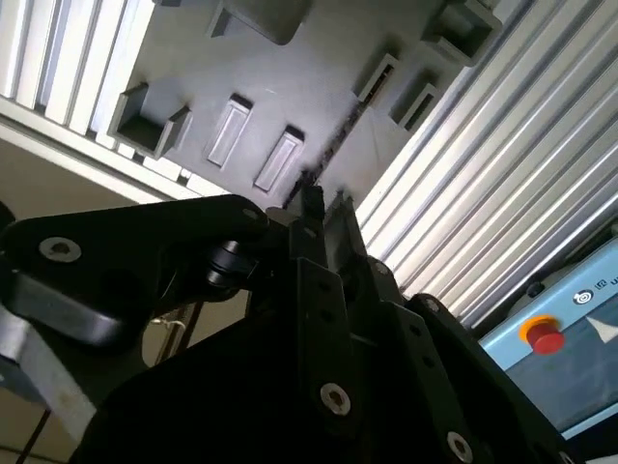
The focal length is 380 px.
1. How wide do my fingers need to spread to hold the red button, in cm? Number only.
2.7
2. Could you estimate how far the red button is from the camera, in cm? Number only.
34.5
